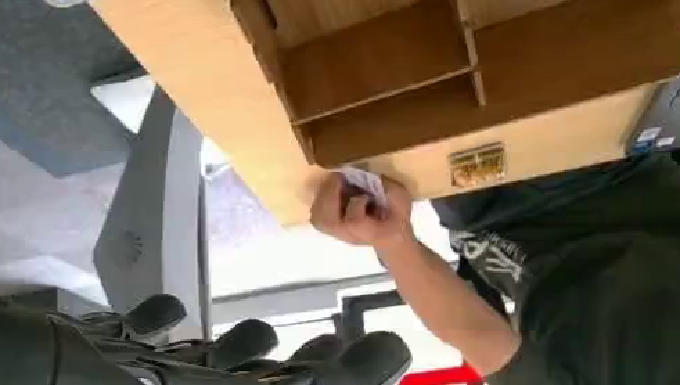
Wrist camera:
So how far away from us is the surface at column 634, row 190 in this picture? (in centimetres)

101.8 centimetres

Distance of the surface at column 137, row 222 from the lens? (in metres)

1.463 metres

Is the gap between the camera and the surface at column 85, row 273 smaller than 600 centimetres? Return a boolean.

true

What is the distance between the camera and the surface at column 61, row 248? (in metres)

2.734 metres

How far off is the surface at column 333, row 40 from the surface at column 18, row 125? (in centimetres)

176.4 centimetres

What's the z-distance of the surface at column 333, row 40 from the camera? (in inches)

13.6 inches

